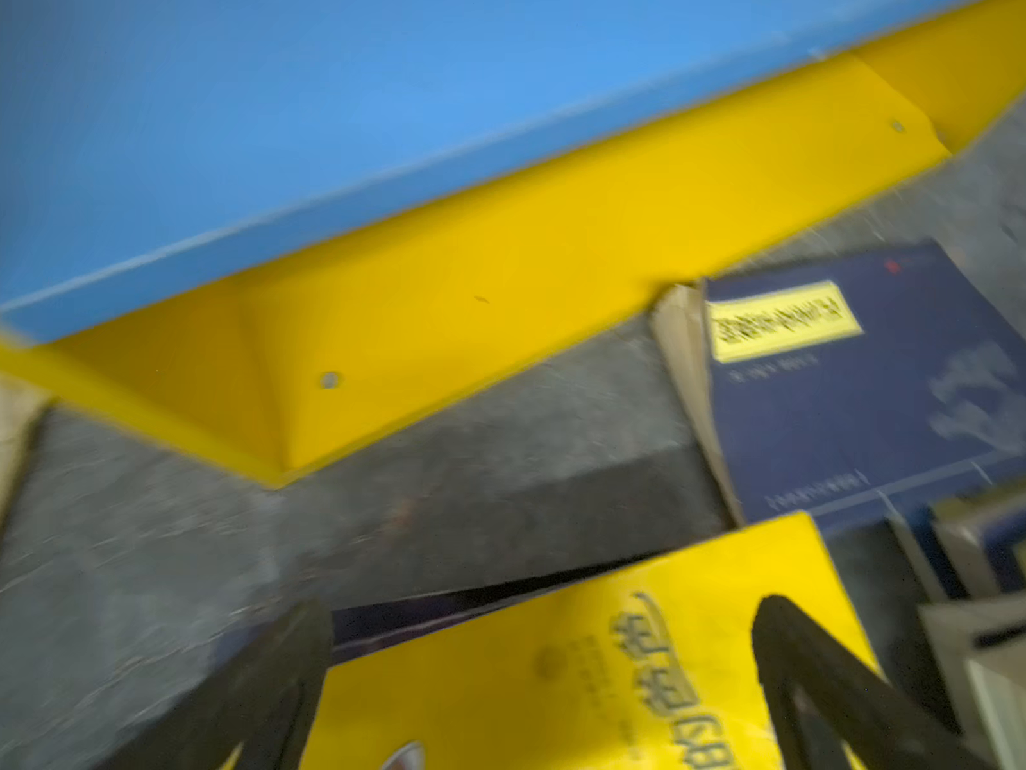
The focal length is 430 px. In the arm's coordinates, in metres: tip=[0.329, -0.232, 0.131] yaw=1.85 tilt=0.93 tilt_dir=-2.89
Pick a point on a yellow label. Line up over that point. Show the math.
Yellow label: pixel (762, 325)
Spot straight below the gripper: (523, 625)
Error right in the image ≈ 0.132 m
Error up in the image ≈ 0.134 m
Image right, in the arm's axes = (cos(yaw), sin(yaw)) = (cos(1.85), sin(1.85)) = (-0.276, 0.961)
Image up, in the arm's axes = (-sin(yaw), cos(yaw)) = (-0.961, -0.276)
Move = error right · image right + error up · image up = 0.132 · (-0.276, 0.961) + 0.134 · (-0.961, -0.276) = (-0.165, 0.090) m
Target = tip + move = (0.329, -0.232) + (-0.165, 0.090) = (0.164, -0.142) m
Distance to move = √((-0.165)² + 0.090²) = 0.188 m
Lined up to begin with (within 0.02 m)? 0.188 ≥ 0.02, so no
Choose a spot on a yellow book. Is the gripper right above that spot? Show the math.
Yellow book: pixel (608, 675)
Spot straight below the gripper: (523, 625)
Error right in the image ≈ 0.027 m
Error up in the image ≈ -0.013 m
Image right, in the arm's axes = (cos(yaw), sin(yaw)) = (cos(1.85), sin(1.85)) = (-0.276, 0.961)
Image up, in the arm's axes = (-sin(yaw), cos(yaw)) = (-0.961, -0.276)
Move = error right · image right + error up · image up = 0.027 · (-0.276, 0.961) + (-0.013) · (-0.961, -0.276) = (0.005, 0.030) m
Target = tip + move = (0.329, -0.232) + (0.005, 0.030) = (0.334, -0.202) m
Distance to move = √(0.005² + 0.030²) = 0.030 m
Lined up (within 0.02 m)? 0.030 ≥ 0.02, so no
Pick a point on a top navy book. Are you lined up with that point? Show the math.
Top navy book: pixel (886, 399)
Spot straight below the gripper: (523, 625)
Error right in the image ≈ 0.188 m
Error up in the image ≈ 0.093 m
Image right, in the arm's axes = (cos(yaw), sin(yaw)) = (cos(1.85), sin(1.85)) = (-0.276, 0.961)
Image up, in the arm's axes = (-sin(yaw), cos(yaw)) = (-0.961, -0.276)
Move = error right · image right + error up · image up = 0.188 · (-0.276, 0.961) + 0.093 · (-0.961, -0.276) = (-0.141, 0.155) m
Target = tip + move = (0.329, -0.232) + (-0.141, 0.155) = (0.188, -0.077) m
Distance to move = √((-0.141)² + 0.155²) = 0.210 m
Lined up (within 0.02 m)? 0.210 ≥ 0.02, so no
